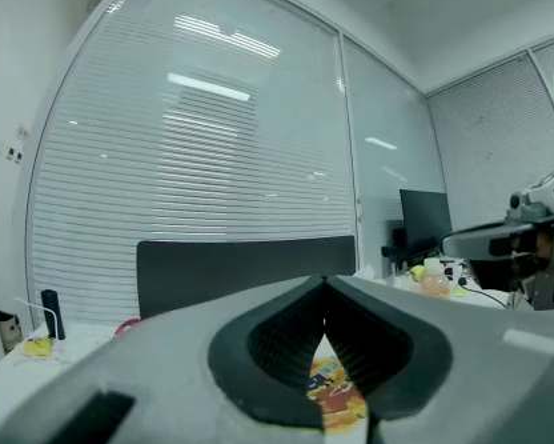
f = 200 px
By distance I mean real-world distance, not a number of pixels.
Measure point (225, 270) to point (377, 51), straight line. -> I get 1.896 meters.
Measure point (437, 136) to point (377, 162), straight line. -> I get 1.186 meters.
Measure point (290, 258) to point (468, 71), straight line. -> I get 2.247 meters.
